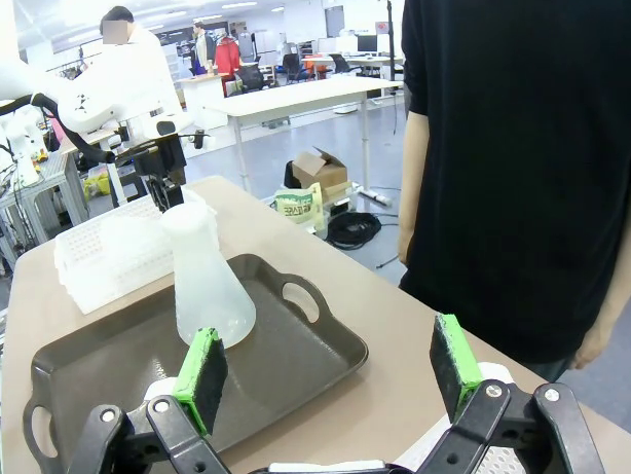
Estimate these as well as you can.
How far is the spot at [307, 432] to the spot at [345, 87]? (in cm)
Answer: 217.0
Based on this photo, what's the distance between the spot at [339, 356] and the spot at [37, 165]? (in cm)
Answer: 261.1
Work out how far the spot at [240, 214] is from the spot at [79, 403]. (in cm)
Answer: 48.7
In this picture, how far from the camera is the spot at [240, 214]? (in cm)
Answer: 75.7
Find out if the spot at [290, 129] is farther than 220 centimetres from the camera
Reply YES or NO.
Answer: YES
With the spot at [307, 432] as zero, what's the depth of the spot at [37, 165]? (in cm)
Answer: 169.4
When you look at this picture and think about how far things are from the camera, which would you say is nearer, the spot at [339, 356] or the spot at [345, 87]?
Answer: spot at [339, 356]
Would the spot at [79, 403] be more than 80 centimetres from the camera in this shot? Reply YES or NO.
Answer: NO
